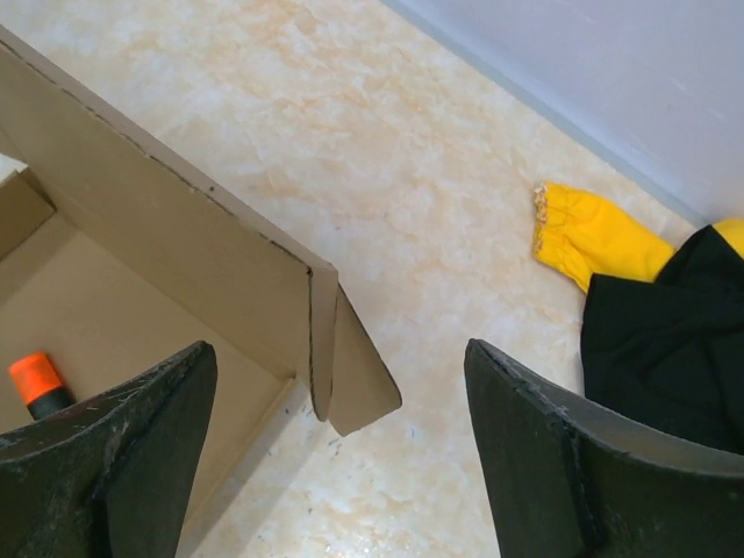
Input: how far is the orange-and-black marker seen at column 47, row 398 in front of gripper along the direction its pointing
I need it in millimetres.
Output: 91 mm
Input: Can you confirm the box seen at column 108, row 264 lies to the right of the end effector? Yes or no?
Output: no
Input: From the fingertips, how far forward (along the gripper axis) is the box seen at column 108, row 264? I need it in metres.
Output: 0.201 m
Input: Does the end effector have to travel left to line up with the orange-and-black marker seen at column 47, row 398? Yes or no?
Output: yes
